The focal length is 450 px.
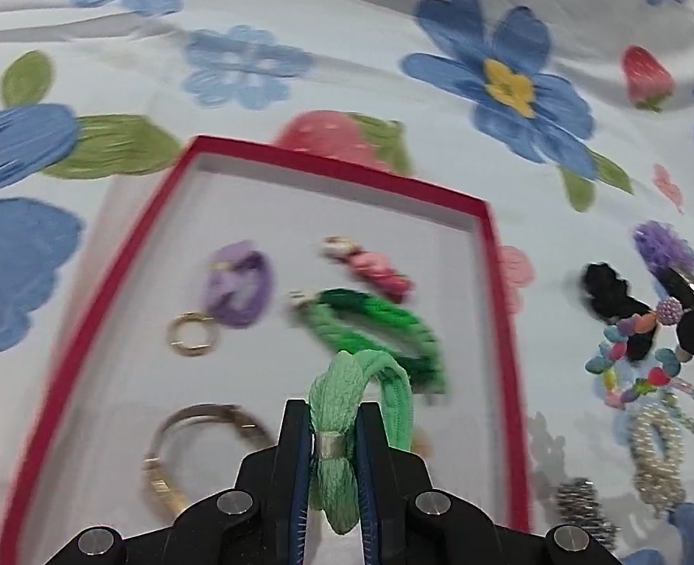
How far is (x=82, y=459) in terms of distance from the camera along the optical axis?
16.2 centimetres

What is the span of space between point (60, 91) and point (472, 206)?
0.332 metres

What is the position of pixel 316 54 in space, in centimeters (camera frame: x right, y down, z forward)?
(-2.7, -21.2, 38.8)

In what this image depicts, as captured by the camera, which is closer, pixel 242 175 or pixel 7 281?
pixel 7 281

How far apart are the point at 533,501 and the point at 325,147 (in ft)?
0.935

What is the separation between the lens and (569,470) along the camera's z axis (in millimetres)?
232

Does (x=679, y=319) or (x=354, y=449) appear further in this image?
(x=679, y=319)

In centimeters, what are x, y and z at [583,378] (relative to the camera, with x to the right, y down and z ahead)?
(16.6, 6.5, 28.2)

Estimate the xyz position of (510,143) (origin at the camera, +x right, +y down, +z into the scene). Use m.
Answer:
(0.167, -0.142, 0.428)

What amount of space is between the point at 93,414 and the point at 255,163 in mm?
201

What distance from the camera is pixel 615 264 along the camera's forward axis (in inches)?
14.91

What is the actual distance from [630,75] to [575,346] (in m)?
0.512

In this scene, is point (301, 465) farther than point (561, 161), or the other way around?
point (561, 161)

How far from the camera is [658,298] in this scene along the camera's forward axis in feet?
1.227

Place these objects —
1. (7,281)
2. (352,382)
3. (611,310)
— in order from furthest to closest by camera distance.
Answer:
(611,310) > (7,281) > (352,382)

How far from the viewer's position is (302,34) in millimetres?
397

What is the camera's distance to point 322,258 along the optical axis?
281mm

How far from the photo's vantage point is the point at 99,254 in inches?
9.01

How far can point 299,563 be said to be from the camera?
6.9 centimetres

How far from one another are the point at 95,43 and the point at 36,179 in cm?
16.8

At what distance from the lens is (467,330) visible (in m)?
0.271

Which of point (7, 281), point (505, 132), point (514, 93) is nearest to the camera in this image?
point (7, 281)

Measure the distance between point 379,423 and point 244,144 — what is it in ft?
0.802
